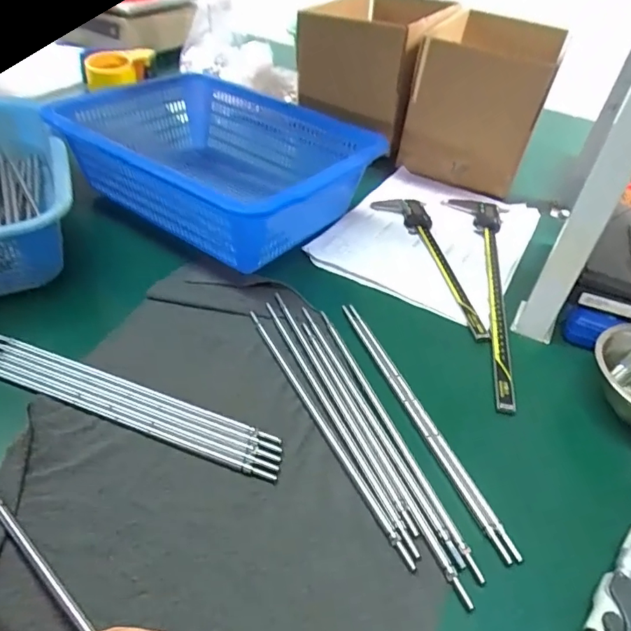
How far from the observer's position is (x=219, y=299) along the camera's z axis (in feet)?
1.665

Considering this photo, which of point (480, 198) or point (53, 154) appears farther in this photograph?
point (480, 198)

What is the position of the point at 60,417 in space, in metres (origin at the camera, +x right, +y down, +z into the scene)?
(-0.195, 0.078, 0.389)

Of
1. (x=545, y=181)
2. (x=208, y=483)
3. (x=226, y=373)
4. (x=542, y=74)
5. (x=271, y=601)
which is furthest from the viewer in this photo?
(x=545, y=181)

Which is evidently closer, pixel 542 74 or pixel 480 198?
pixel 542 74

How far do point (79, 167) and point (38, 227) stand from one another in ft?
0.548

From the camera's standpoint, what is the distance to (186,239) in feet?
1.823

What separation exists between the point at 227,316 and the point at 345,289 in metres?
0.133

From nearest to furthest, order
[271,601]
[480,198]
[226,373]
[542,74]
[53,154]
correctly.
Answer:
[271,601] < [226,373] < [53,154] < [542,74] < [480,198]

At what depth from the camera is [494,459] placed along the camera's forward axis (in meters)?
0.421

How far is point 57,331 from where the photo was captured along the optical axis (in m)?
0.444

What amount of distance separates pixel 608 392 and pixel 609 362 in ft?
0.100

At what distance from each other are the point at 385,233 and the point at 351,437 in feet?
1.107

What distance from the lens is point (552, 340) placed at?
53.3 centimetres

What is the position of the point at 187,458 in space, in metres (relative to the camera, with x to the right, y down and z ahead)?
(-0.096, 0.107, 0.379)

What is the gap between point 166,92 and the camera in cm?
61.6

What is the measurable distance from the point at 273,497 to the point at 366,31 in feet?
1.807

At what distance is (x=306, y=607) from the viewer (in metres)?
0.319

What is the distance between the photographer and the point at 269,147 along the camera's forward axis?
0.661 meters

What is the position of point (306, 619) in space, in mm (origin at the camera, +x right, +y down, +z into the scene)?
(-6, 188, 314)

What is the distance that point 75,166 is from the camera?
22.22 inches

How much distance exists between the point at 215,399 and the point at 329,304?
0.561ft

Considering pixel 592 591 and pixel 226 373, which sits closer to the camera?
pixel 592 591
